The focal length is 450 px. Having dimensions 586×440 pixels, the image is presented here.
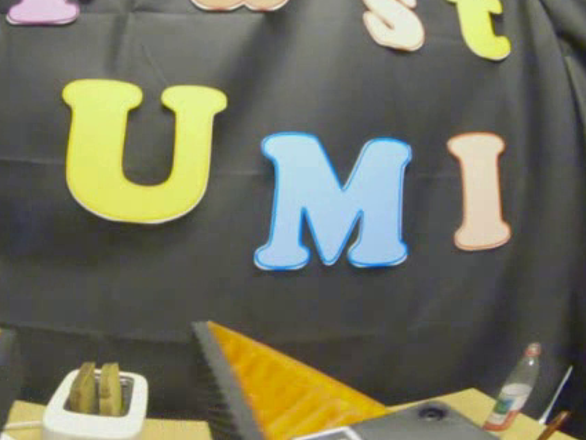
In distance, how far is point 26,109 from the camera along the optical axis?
0.80 meters

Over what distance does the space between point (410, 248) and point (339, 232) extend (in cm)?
17.7

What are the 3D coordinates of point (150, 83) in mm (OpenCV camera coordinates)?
(-294, -331, 863)

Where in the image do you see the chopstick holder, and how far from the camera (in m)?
(93,436), 0.466 m

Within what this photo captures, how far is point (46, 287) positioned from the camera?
80.9 cm

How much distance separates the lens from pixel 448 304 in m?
0.98

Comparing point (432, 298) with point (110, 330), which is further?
point (432, 298)

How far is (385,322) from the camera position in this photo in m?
0.96

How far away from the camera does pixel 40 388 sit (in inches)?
31.71

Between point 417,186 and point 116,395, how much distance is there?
2.477ft

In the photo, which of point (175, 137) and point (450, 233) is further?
point (450, 233)

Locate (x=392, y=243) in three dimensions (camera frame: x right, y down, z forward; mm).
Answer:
(223, 64, 964)

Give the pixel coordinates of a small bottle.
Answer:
(513,389)

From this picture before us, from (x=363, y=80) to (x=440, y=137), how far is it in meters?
0.24

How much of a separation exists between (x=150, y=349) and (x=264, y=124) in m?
0.58

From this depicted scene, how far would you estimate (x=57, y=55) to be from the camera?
32.28 inches

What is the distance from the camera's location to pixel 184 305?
34.52 inches

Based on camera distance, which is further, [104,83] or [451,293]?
[451,293]

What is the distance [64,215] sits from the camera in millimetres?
818
